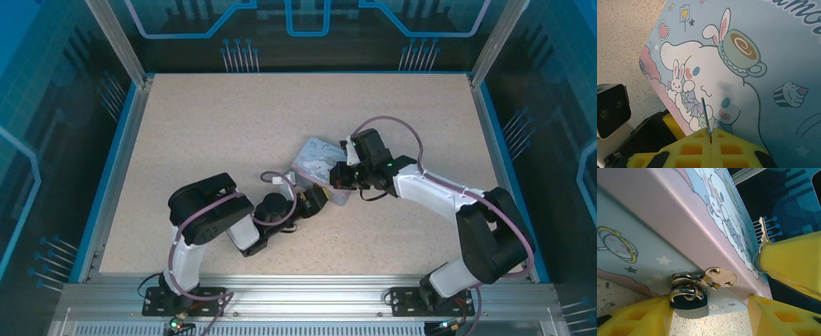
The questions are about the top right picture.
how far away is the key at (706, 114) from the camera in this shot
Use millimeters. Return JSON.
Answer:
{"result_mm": 100}
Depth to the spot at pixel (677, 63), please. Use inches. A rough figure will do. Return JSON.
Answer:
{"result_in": 5}
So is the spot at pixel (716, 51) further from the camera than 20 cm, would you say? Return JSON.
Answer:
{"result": false}
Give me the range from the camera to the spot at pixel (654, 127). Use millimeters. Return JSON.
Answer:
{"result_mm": 175}
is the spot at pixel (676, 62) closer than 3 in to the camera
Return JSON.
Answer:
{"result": false}
